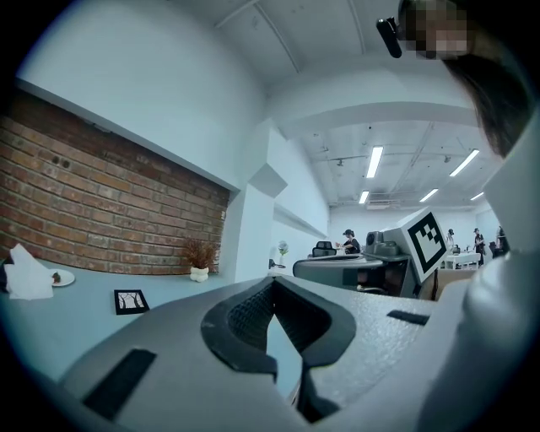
(1) From the spot at pixel [195, 290], how far is the spot at pixel [257, 98] (meters)? Format: JSON
Solution: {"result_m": 1.87}
(2) Let me know the depth of the spot at pixel [272, 210]. Measure in meters. Format: JSON
Solution: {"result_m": 1.27}
(3) At what distance from the camera does the spot at pixel [195, 290] appear (meters)? Format: JSON
Solution: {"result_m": 0.52}
(4) Work out how much farther the spot at pixel [294, 170] lies from the camera than the spot at pixel [234, 246] does. Measure in meters. Format: JSON
Solution: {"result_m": 1.12}
